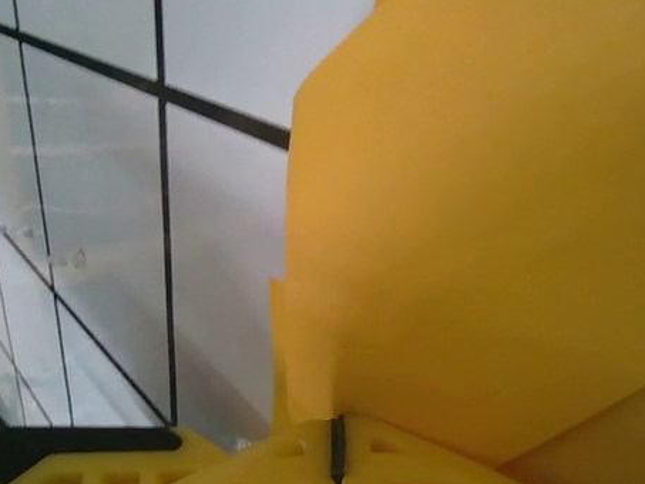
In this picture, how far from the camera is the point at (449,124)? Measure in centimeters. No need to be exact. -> Looks like 7 centimeters.
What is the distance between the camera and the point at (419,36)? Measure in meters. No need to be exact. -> 0.07 meters from the camera.
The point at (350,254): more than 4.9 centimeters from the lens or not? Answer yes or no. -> yes
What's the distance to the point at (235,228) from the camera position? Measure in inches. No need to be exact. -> Maybe 5 inches.
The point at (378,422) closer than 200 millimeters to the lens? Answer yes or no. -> yes
